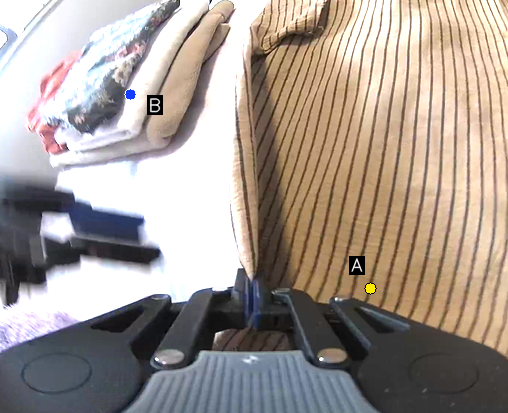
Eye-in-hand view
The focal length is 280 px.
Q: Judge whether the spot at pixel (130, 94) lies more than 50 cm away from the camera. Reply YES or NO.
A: NO
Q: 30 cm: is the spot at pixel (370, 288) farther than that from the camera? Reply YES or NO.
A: NO
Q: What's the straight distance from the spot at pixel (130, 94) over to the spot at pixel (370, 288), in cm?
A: 33.3 cm
